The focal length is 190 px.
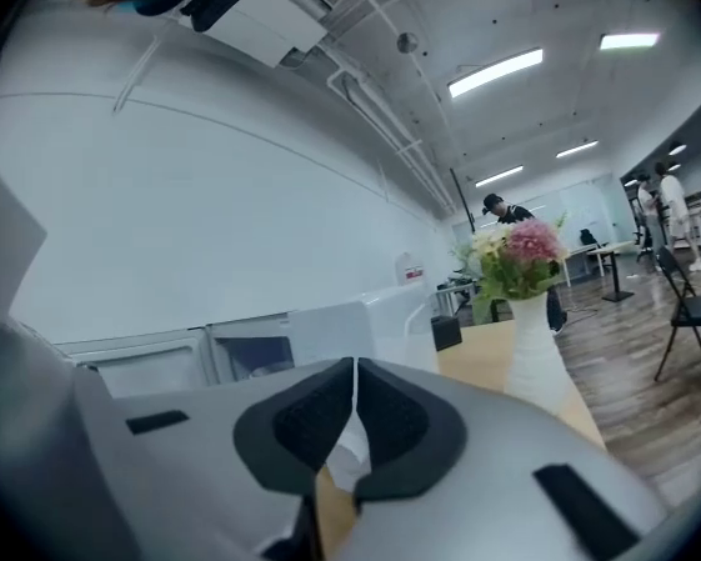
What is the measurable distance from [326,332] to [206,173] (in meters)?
1.120

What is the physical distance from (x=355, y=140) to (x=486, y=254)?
2634 millimetres

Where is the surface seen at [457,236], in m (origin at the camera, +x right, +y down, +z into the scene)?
(2.833, -1.126, 4.448)

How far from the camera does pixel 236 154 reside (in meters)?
0.901

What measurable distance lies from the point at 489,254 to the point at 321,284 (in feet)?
3.574

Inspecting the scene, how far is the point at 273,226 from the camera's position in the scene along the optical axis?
1.036 metres

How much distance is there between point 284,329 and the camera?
247 mm

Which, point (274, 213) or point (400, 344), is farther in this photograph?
point (274, 213)

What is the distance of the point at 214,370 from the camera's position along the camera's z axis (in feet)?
1.215

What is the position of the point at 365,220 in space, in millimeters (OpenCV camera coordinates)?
(151, -608, 1838)

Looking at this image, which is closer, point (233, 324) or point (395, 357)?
point (395, 357)

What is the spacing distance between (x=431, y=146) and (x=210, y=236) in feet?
14.615

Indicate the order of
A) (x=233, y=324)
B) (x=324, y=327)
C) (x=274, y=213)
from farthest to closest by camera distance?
(x=274, y=213) > (x=233, y=324) > (x=324, y=327)

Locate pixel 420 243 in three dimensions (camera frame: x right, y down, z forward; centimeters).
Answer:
(121.1, -64.0, 308.1)

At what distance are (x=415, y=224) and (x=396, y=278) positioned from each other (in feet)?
5.110

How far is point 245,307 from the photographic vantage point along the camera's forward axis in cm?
83.9

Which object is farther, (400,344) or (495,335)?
(495,335)

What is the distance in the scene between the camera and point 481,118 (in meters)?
2.380

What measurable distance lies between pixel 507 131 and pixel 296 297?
5260 millimetres

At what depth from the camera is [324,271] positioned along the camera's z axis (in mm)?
1280

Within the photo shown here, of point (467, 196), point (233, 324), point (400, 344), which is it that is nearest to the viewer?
point (400, 344)

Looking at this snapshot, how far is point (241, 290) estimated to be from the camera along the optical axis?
2.756 ft

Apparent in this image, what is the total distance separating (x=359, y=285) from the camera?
1540 millimetres
